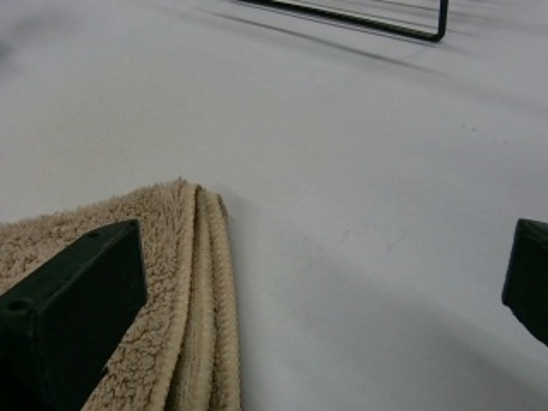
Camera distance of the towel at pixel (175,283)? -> Its depth is about 14 cm.
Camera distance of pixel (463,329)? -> Its depth is about 12 cm.
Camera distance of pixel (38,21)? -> Its depth is about 42 cm.
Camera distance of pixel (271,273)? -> Its depth is about 15 cm.
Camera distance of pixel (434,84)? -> Its depth is about 19 cm.
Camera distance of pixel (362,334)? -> Its depth is about 13 cm.
